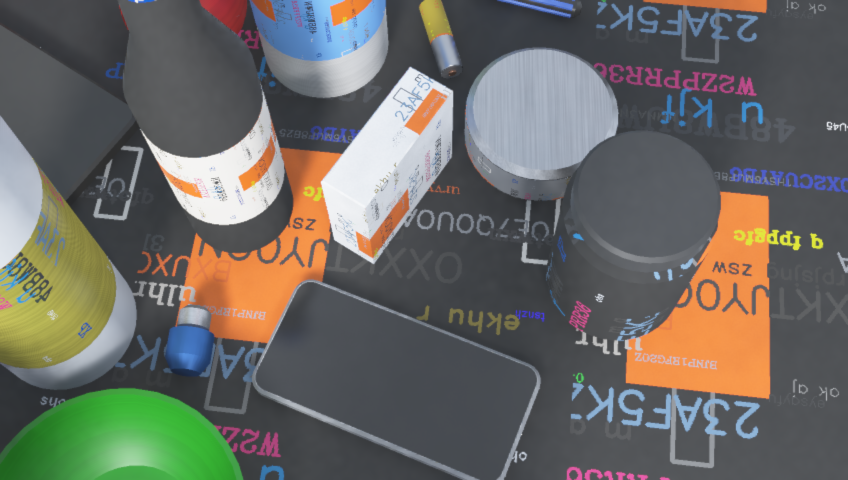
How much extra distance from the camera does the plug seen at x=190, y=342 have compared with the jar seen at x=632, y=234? The gap is 2.9 inches.
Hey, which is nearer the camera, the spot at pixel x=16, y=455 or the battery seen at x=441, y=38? The spot at pixel x=16, y=455 is the nearer one.
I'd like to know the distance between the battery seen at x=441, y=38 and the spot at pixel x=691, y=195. Approximately 8.3 inches.
